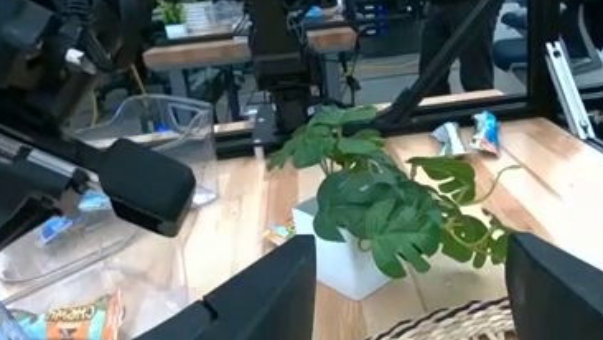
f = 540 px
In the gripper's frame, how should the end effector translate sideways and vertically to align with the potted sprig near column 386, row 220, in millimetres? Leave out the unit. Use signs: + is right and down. [1, 89]
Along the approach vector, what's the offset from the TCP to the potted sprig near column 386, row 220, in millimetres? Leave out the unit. 205
